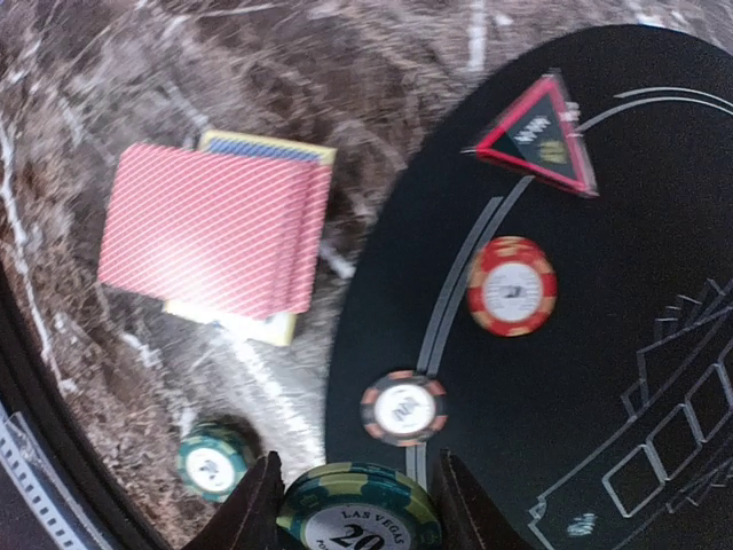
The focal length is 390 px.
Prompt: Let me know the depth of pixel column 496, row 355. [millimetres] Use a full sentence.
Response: The range from the camera to pixel column 496, row 355 is 180 millimetres.

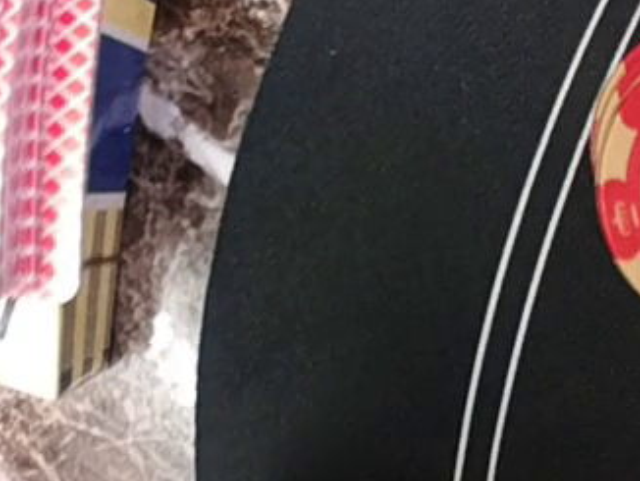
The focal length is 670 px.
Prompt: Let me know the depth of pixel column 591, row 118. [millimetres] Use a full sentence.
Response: The range from the camera to pixel column 591, row 118 is 96 millimetres.

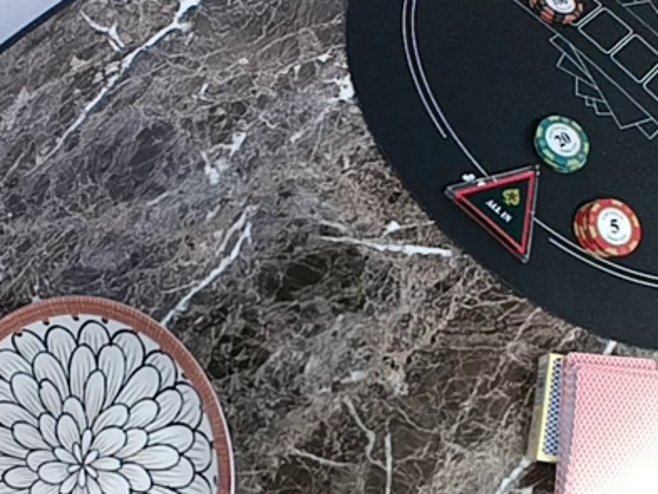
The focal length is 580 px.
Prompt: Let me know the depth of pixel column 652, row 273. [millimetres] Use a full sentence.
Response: The range from the camera to pixel column 652, row 273 is 357 millimetres.

